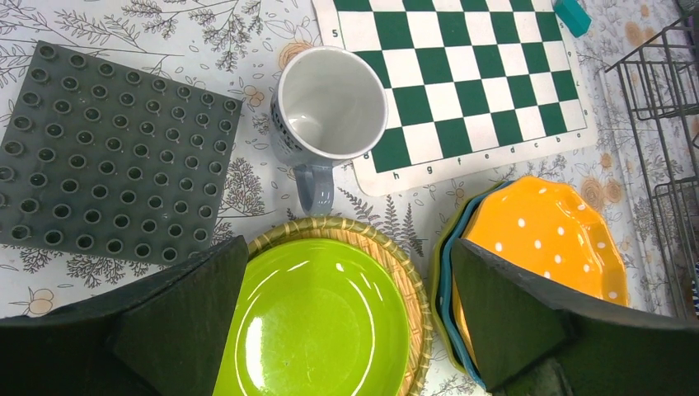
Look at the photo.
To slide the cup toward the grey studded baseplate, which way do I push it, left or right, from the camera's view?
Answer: Left
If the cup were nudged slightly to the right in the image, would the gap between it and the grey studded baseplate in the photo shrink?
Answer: No
